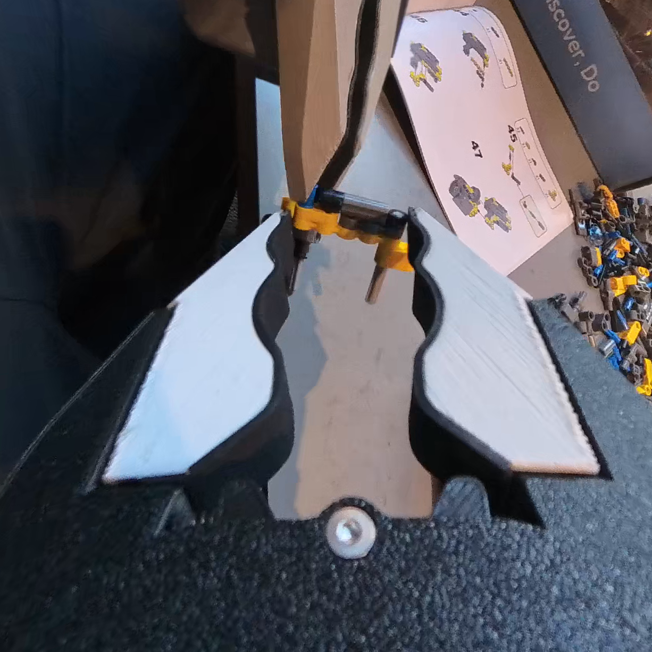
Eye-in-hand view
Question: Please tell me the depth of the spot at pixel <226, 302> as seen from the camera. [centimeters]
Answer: ~10 cm

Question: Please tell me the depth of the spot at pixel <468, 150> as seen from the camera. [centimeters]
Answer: ~26 cm

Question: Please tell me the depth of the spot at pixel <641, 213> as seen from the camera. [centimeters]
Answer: ~35 cm

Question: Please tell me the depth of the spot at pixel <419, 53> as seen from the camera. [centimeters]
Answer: ~23 cm

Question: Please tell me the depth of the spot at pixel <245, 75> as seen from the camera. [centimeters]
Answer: ~20 cm

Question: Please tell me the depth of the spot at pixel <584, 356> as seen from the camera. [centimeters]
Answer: ~8 cm

